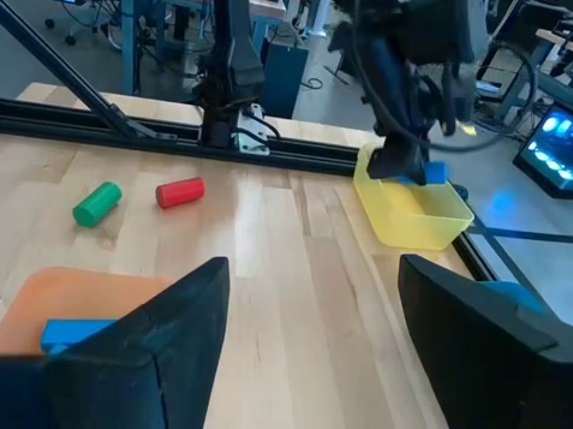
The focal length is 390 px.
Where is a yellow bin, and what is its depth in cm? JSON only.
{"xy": [421, 216], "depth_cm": 51.7}
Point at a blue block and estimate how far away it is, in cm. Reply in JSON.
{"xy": [65, 332], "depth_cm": 34.0}
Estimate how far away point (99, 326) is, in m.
0.35
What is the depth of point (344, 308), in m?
0.45
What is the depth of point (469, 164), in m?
2.84
